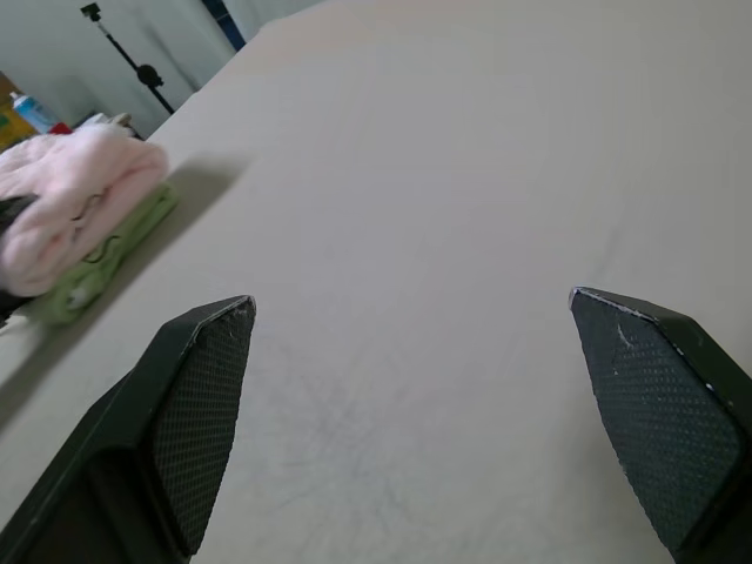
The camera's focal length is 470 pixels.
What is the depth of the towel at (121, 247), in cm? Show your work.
Physical size ≈ 15.6 cm
Edges: (42, 321), (177, 197)
Size in the image = √((177 - 42)² + (321 - 197)²) = 183 px
Distance from the camera = focal length · physical size / size in the image = 470 · 15.6 / 183 = 40.1 cm
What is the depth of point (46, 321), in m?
0.37
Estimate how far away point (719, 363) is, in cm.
6.6
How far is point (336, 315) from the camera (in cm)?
21.8
